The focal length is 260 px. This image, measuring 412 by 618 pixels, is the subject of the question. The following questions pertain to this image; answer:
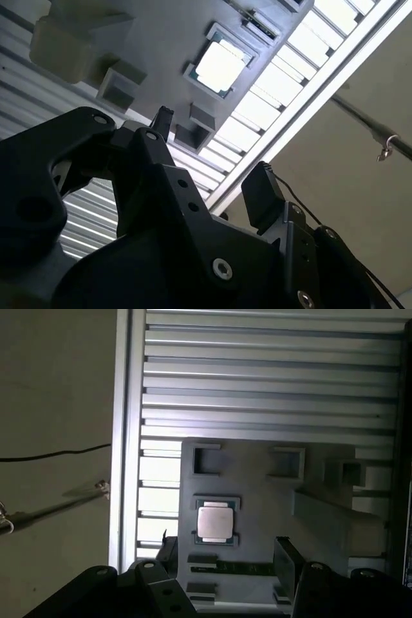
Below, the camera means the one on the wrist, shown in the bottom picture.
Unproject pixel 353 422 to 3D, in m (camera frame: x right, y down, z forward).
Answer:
(0.186, -0.056, 0.320)

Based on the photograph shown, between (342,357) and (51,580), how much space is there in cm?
142.7

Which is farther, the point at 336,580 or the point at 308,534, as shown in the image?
the point at 308,534

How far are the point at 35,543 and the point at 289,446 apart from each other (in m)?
1.309

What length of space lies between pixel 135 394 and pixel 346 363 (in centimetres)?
26.9

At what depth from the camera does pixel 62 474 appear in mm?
1163

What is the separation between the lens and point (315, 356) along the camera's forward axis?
31.8 cm

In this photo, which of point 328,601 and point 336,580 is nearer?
point 328,601

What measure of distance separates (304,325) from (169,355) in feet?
0.572

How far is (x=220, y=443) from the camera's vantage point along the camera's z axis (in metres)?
0.318

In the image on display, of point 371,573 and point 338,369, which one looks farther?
point 338,369

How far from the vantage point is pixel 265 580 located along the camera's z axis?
1.059 ft

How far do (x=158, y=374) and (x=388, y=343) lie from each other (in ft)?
0.954

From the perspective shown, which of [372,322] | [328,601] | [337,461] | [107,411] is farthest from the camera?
[107,411]

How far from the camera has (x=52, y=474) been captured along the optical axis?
45.84 inches

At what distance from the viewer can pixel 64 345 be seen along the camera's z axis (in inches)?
45.07

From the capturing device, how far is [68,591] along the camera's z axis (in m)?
0.087

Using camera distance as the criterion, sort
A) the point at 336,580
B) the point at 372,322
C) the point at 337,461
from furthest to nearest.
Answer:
the point at 372,322 > the point at 337,461 > the point at 336,580

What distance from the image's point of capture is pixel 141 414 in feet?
1.073

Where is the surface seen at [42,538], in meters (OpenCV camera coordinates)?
(-0.769, 0.336, 1.177)

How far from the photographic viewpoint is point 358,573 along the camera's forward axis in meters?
0.102

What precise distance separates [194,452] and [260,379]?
129mm

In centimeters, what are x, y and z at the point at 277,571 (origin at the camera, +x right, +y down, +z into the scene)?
(3.9, 5.8, 13.9)
